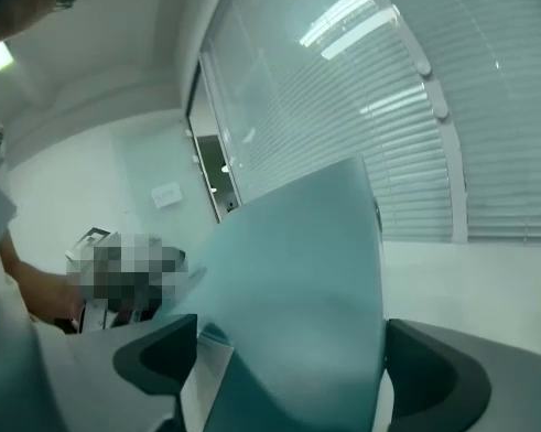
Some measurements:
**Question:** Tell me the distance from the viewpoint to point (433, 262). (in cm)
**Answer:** 22.1

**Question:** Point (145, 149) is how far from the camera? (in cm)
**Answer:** 150.3

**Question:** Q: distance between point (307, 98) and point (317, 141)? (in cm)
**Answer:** 14.8

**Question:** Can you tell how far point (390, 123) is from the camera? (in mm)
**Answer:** 315

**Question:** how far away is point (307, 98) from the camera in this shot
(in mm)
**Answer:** 484

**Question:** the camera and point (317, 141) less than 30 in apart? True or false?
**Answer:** True

